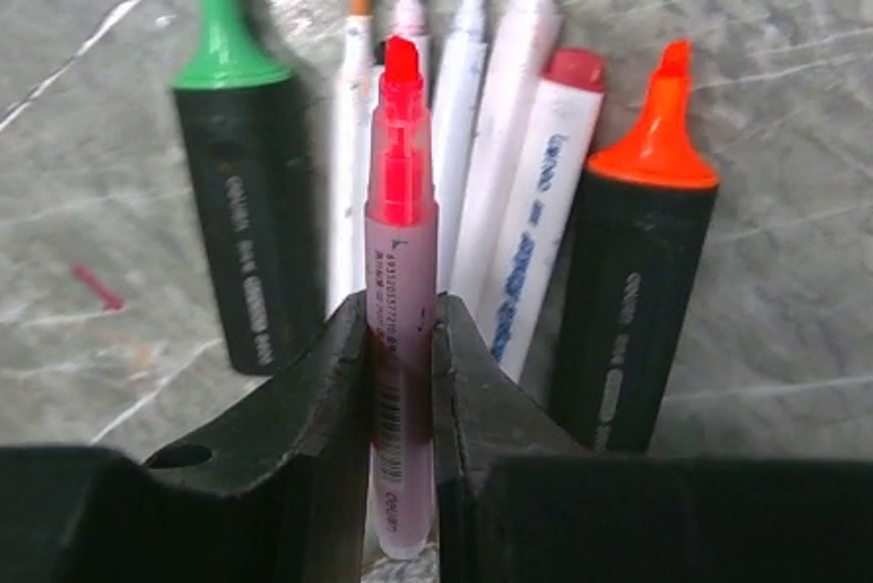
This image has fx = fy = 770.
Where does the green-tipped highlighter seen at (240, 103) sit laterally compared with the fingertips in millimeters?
Left: 35 mm.

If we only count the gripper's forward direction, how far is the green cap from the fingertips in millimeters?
About 49 mm.

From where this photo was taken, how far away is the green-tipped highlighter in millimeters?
About 164 mm.

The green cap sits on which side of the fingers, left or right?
Left.

